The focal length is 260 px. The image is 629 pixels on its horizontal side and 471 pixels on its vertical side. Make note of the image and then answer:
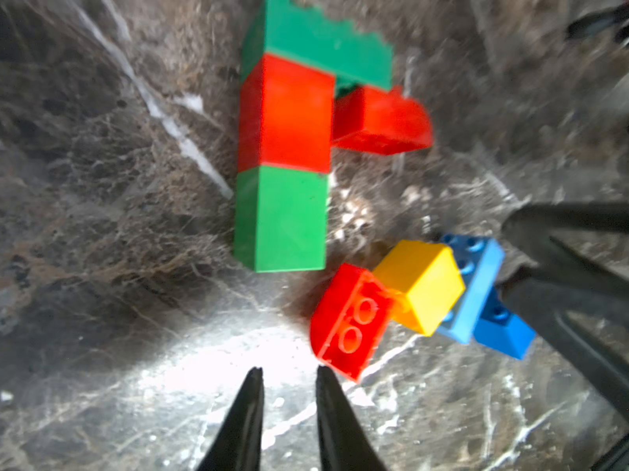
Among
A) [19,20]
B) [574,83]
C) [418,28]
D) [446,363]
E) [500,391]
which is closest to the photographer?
[19,20]

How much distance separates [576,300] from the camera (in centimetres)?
8.6

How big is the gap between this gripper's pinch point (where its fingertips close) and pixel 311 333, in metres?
0.045

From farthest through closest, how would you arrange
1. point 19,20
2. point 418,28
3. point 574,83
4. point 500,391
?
point 574,83, point 500,391, point 418,28, point 19,20

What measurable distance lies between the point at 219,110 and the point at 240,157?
0.88 inches

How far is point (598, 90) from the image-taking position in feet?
1.099

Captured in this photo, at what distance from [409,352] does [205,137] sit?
0.189 m

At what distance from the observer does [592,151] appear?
340 mm

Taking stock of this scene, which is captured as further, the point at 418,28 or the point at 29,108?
the point at 418,28

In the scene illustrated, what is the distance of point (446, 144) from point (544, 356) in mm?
266

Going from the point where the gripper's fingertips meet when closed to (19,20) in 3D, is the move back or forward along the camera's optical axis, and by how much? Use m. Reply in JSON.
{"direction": "back", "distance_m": 0.018}

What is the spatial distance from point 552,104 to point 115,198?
1.228ft

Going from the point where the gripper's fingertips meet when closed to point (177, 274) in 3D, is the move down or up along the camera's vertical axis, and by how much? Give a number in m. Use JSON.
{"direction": "up", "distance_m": 0.032}

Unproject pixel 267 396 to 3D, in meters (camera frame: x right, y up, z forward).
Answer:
(-0.026, -0.081, 0.143)

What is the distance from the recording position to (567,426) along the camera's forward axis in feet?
1.215

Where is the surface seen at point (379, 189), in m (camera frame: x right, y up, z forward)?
(0.039, 0.028, 0.172)

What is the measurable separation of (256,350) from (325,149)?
0.100 meters

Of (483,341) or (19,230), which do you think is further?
(483,341)

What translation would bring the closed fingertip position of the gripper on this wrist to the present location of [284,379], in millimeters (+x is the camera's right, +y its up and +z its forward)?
(-7, -27, 52)

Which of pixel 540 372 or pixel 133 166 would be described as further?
pixel 540 372

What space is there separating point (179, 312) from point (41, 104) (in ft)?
0.295

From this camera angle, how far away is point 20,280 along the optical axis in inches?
3.31

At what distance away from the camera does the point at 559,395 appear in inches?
13.75

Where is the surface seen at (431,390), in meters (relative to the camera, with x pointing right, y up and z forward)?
(0.088, -0.112, 0.219)

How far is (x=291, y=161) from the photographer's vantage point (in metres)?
0.103

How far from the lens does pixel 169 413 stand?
0.381 feet

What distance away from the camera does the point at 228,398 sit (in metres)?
0.131
